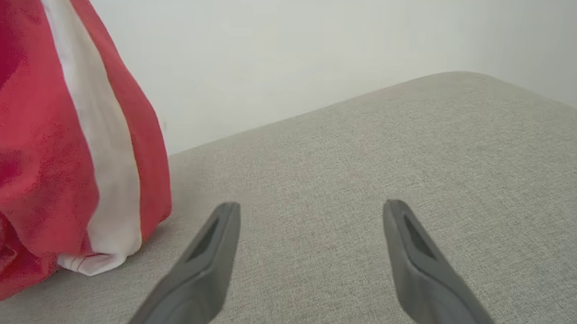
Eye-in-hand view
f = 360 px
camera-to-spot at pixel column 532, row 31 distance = 24.5 inches
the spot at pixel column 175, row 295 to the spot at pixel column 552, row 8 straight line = 30.8 inches
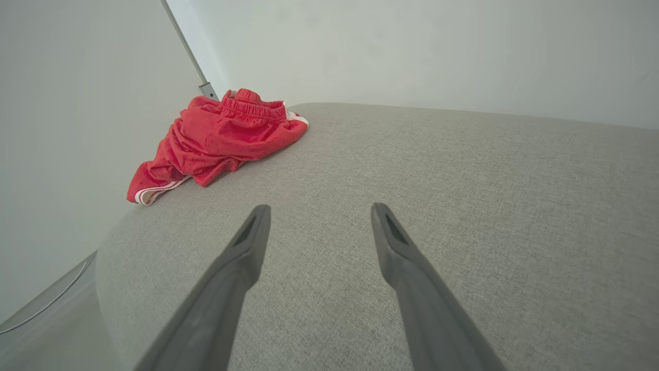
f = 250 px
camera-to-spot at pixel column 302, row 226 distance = 9.3 inches
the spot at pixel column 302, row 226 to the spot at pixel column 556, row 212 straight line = 7.8 inches
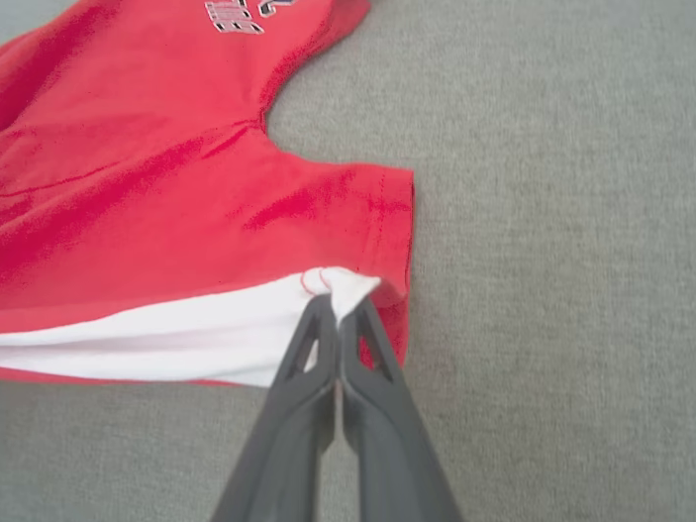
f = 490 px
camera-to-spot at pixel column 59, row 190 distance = 11.0 inches
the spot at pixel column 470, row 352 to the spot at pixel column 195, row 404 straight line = 4.9 inches
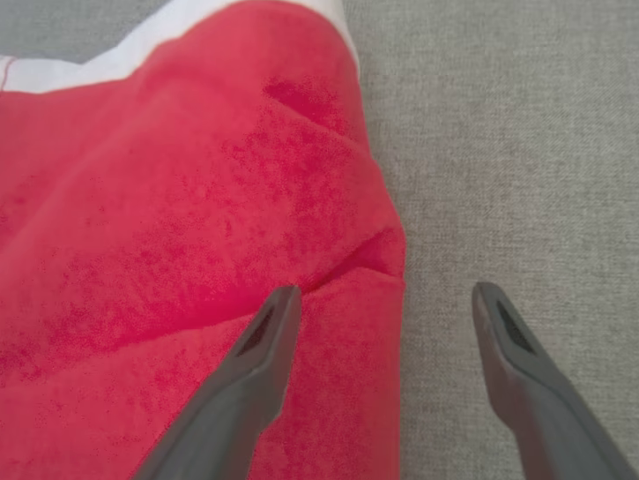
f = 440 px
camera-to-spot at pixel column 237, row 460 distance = 2.9 inches
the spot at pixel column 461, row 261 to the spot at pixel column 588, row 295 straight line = 1.6 inches
